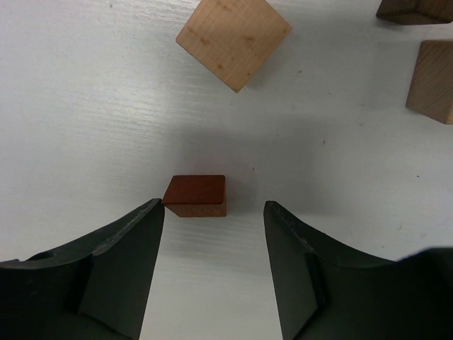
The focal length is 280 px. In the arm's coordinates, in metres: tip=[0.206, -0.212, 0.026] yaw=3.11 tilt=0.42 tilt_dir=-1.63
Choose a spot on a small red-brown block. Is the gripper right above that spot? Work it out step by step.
Small red-brown block: pixel (196, 195)
Going straight down, the gripper lands at: (213, 206)
Error right in the image ≈ -0.008 m
Error up in the image ≈ 0.011 m
Image right, in the arm's axes = (cos(yaw), sin(yaw)) = (cos(3.11), sin(3.11)) = (-1.000, 0.032)
Image up, in the arm's axes = (-sin(yaw), cos(yaw)) = (-0.032, -1.000)
Move = error right * image right + error up * image up = -0.008 * (-1.000, 0.032) + 0.011 * (-0.032, -1.000) = (0.008, -0.011) m
Goal = tip + move = (0.206, -0.212) + (0.008, -0.011) = (0.214, -0.223) m
Length of the move = sqrt(0.008^2 + (-0.011)^2) = 0.014 m
Lined up (within 0.02 m)? 0.014 < 0.02, so yes
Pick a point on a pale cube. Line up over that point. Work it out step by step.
Pale cube: pixel (233, 40)
Going straight down, the gripper lands at: (213, 206)
Error right in the image ≈ 0.008 m
Error up in the image ≈ 0.080 m
Image right, in the arm's axes = (cos(yaw), sin(yaw)) = (cos(3.11), sin(3.11)) = (-1.000, 0.032)
Image up, in the arm's axes = (-sin(yaw), cos(yaw)) = (-0.032, -1.000)
Move = error right * image right + error up * image up = 0.008 * (-1.000, 0.032) + 0.080 * (-0.032, -1.000) = (-0.011, -0.080) m
Goal = tip + move = (0.206, -0.212) + (-0.011, -0.080) = (0.195, -0.292) m
Length of the move = sqrt((-0.011)^2 + (-0.080)^2) = 0.081 m
Already lined up (within 0.02 m)? 0.081 >= 0.02, so no
